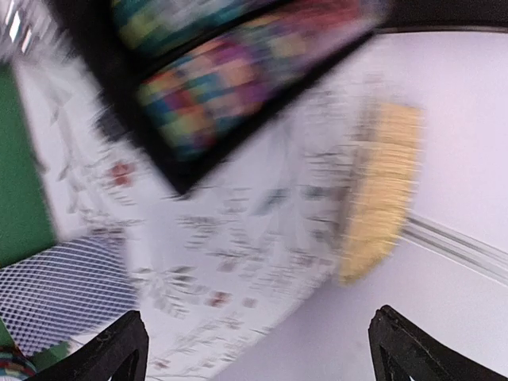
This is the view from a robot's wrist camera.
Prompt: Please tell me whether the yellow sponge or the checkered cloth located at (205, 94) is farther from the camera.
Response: the yellow sponge

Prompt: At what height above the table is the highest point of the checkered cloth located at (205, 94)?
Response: approximately 4.2 centimeters

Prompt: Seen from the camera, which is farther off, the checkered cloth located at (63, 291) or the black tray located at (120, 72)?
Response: the checkered cloth

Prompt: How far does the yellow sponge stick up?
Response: approximately 2.6 centimeters

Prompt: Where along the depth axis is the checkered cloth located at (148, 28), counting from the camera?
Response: approximately 7.9 centimeters

